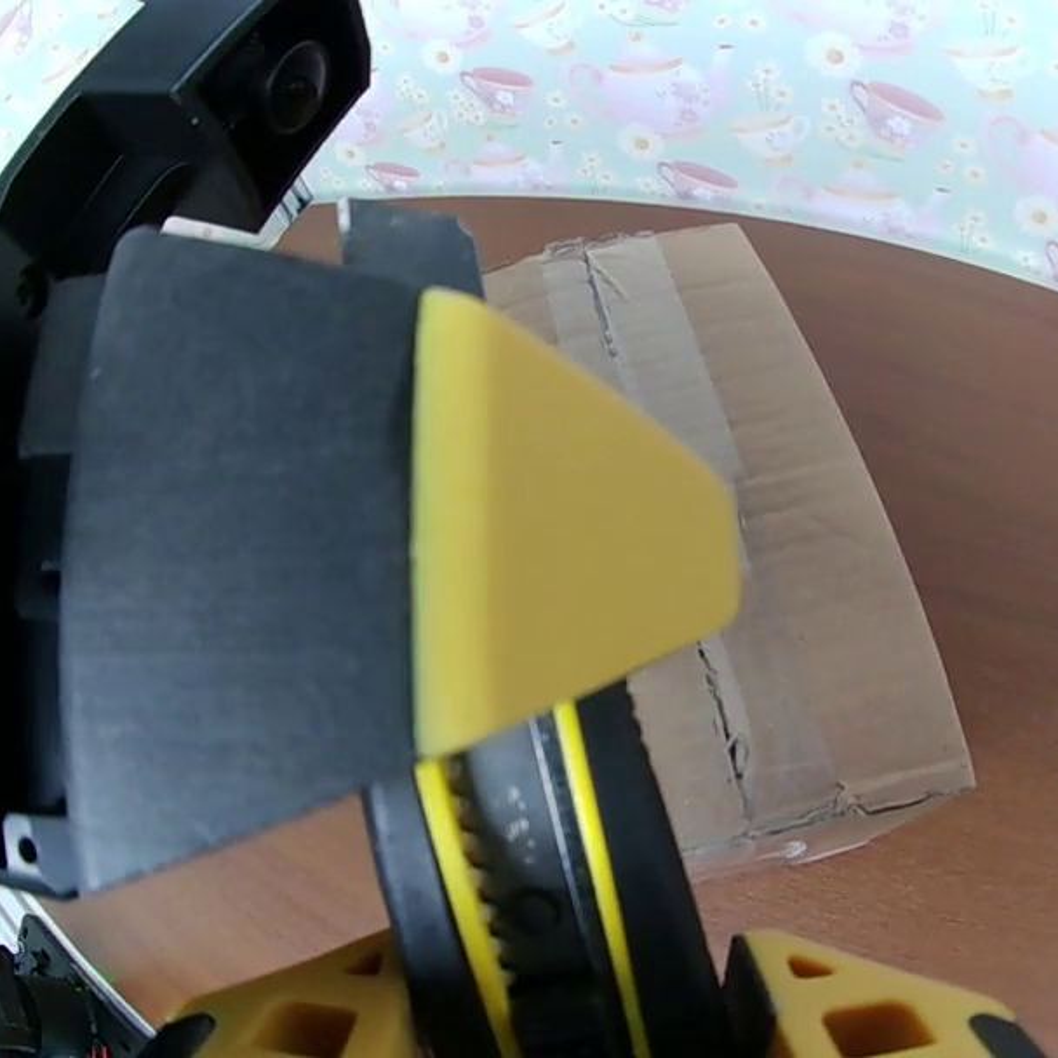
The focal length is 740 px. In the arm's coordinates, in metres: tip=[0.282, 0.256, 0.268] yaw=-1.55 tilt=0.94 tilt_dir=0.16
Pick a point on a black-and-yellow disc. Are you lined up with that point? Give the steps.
Black-and-yellow disc: pixel (533, 836)
Where the gripper would land if lowered vertically: (617, 946)
Offset right in the image: about -0.003 m
Offset up in the image: about 0.013 m
Image right, in the arm's axes = (cos(yaw), sin(yaw)) = (cos(-1.55), sin(-1.55)) = (0.021, -1.000)
Image up, in the arm's axes = (-sin(yaw), cos(yaw)) = (1.000, 0.021)
Move = offset right * image right + offset up * image up = -0.003 * (0.021, -1.000) + 0.013 * (1.000, 0.021) = (0.013, 0.003) m
Target = tip + move = (0.282, 0.256) + (0.013, 0.003) = (0.295, 0.259) m
Length of the move = sqrt(0.013^2 + 0.003^2) = 0.013 m
Lined up (within 0.02 m)? 0.013 < 0.02, so yes
